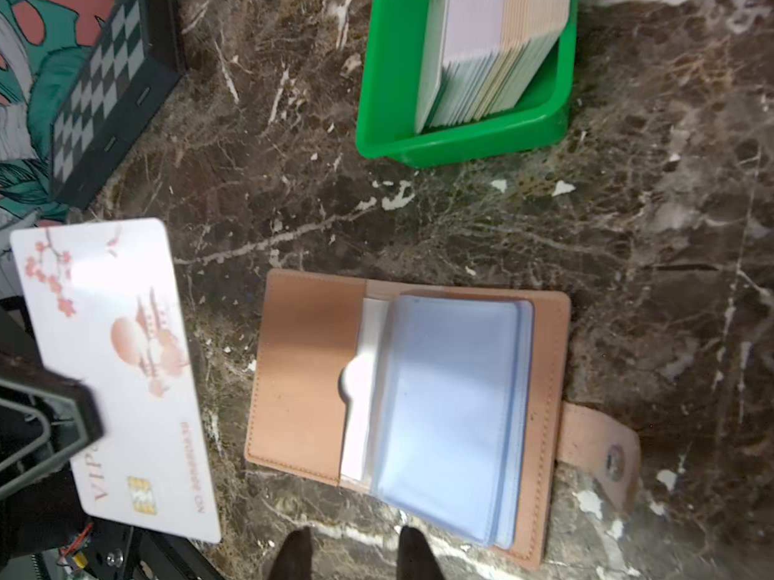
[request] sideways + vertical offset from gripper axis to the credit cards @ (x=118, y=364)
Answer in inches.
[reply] left: 2.4, up: 0.9
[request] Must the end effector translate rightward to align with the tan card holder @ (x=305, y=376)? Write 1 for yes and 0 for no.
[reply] 0
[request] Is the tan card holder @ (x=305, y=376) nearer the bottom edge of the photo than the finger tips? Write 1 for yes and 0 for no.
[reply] 0
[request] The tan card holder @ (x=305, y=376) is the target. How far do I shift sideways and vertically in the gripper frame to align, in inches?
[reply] left: 0.9, down: 1.8
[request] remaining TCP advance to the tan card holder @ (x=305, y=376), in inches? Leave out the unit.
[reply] 5.1
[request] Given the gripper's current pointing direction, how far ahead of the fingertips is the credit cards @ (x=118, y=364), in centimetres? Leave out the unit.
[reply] 3.5
